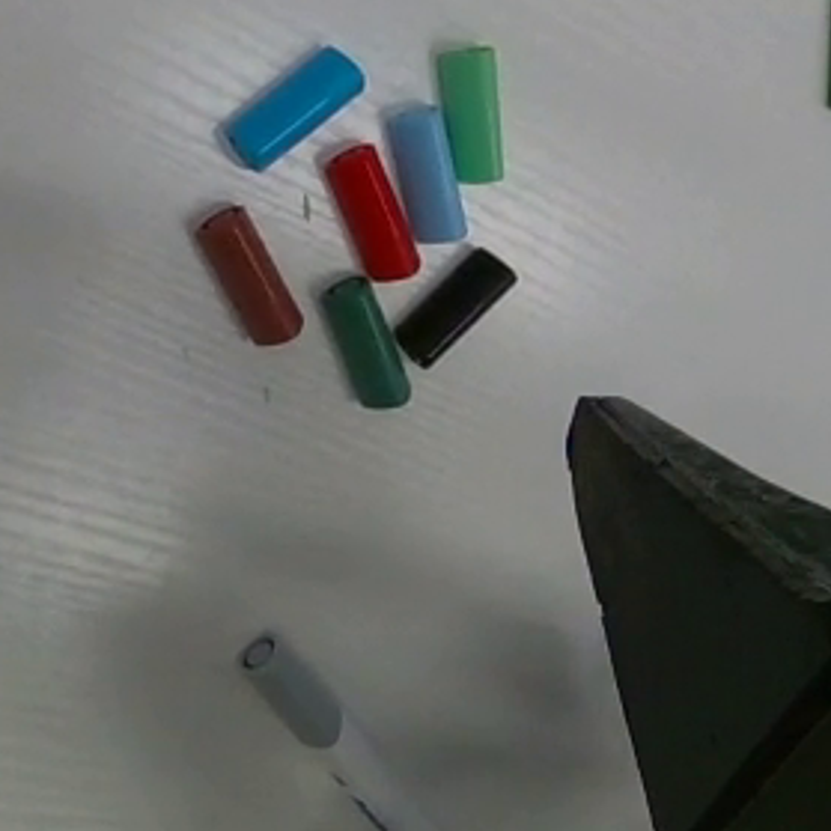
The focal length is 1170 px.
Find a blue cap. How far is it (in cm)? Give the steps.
Location: (418, 135)
Opposite edges: (411, 108), (440, 242)
Span in the image = sqrt((440 - 411)^2 + (242 - 108)^2) = 137 px
Actual span: about 3.1 cm
Distance from the camera = focal length * actual span / span in the image = 1170 * 3.1 / 137 = 26.5 cm
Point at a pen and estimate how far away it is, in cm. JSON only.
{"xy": [278, 671], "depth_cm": 27.5}
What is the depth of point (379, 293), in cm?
27.2
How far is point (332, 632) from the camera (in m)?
0.285
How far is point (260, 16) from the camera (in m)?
0.247
